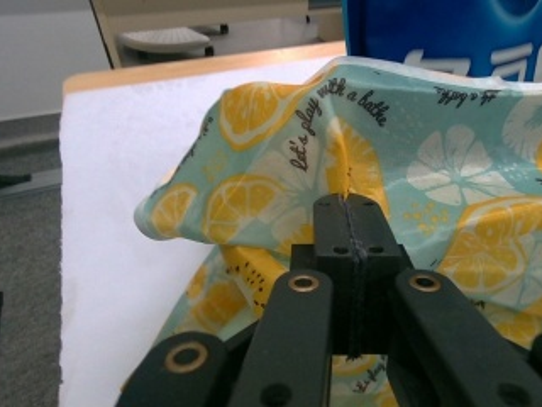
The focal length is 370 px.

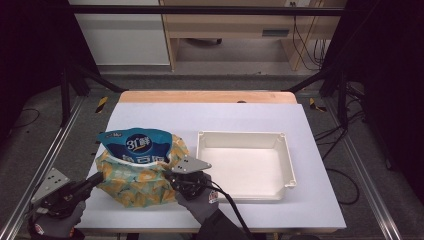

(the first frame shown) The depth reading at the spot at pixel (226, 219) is 143 millimetres.
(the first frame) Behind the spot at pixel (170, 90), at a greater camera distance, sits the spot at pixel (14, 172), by 860 millimetres.
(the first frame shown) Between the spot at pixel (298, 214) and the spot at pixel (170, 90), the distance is 369 millimetres.
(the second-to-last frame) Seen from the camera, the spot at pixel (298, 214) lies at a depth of 127 millimetres.
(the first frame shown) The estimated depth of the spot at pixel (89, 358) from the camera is 215 millimetres.
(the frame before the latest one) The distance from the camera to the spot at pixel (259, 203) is 134 millimetres.
